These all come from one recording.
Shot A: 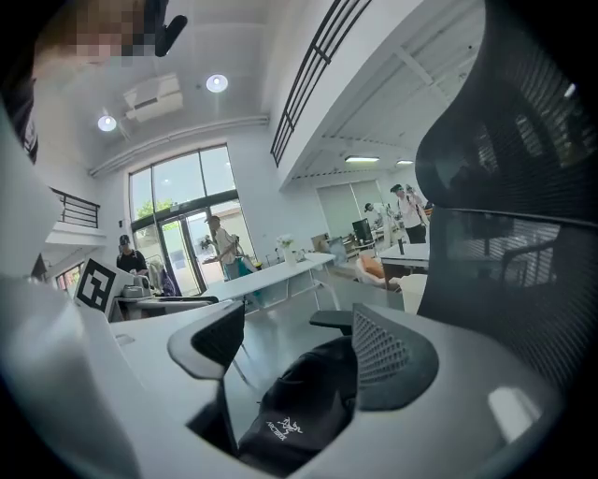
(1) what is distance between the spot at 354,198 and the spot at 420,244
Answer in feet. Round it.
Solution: Approximately 13 ft.
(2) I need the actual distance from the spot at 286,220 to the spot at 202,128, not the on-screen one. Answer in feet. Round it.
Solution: Approximately 12 ft.
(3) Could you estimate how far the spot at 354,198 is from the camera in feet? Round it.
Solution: Approximately 16 ft.
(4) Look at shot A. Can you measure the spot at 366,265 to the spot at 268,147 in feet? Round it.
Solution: Approximately 14 ft.
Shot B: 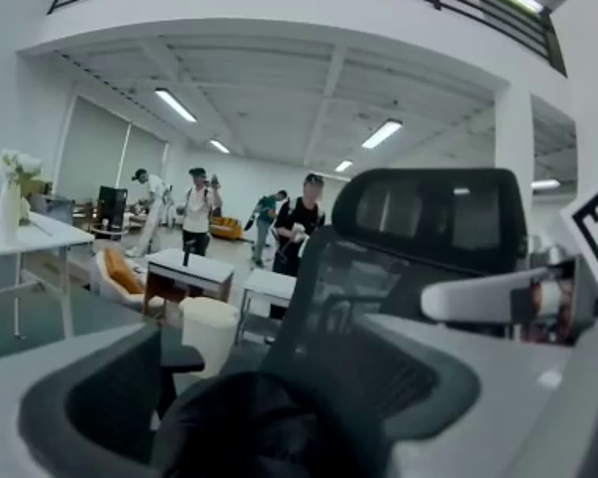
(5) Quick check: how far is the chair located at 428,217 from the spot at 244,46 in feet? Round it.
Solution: Approximately 8 ft.
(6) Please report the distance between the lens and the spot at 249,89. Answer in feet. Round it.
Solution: Approximately 9 ft.
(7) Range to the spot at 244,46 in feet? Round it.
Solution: Approximately 6 ft.
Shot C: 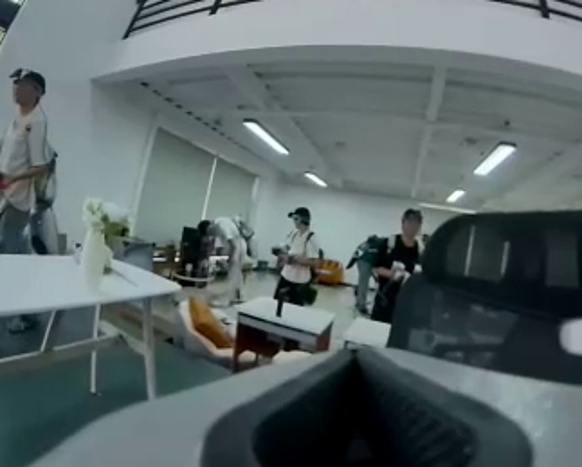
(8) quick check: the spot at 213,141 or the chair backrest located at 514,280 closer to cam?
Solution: The chair backrest located at 514,280.
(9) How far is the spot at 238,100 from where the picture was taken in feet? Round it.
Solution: Approximately 11 ft.
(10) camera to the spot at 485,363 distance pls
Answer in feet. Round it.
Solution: Approximately 1 ft.
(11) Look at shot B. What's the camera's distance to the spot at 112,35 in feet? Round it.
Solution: Approximately 4 ft.
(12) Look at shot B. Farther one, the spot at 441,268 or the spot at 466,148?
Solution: The spot at 466,148.
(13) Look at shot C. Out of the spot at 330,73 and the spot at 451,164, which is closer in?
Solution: The spot at 330,73.
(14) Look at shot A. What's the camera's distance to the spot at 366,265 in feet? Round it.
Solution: Approximately 6 ft.
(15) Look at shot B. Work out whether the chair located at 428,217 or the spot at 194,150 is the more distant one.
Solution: The spot at 194,150.
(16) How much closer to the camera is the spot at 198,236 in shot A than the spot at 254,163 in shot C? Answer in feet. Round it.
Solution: 8 ft.
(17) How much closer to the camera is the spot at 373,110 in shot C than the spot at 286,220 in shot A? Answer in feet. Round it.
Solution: 4 ft.
